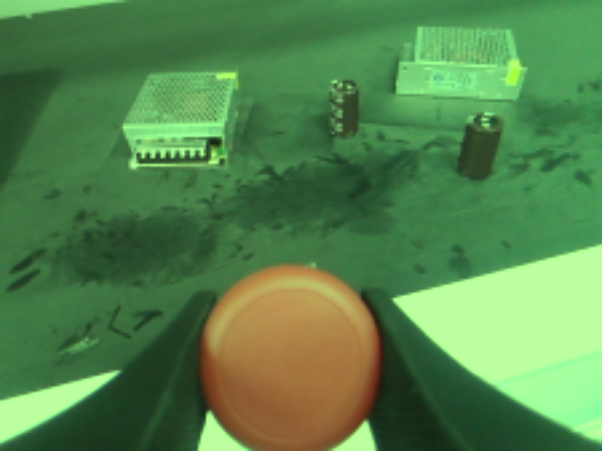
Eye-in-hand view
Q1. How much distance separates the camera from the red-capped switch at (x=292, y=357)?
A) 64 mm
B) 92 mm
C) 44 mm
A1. B

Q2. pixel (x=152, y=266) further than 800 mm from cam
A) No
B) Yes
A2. A

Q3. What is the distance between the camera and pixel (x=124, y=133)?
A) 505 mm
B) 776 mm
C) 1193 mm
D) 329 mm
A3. A

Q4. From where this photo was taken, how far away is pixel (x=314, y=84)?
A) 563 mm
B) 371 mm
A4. A

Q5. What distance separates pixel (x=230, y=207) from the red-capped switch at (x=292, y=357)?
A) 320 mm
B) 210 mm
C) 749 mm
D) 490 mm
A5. A

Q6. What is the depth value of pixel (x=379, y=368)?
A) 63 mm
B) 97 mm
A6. B

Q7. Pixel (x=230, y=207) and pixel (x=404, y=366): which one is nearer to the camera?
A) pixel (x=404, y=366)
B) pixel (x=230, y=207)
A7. A

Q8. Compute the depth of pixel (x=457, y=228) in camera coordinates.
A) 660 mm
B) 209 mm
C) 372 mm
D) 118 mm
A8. C

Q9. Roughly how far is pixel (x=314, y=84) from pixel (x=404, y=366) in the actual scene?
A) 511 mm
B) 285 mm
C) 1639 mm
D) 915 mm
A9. A

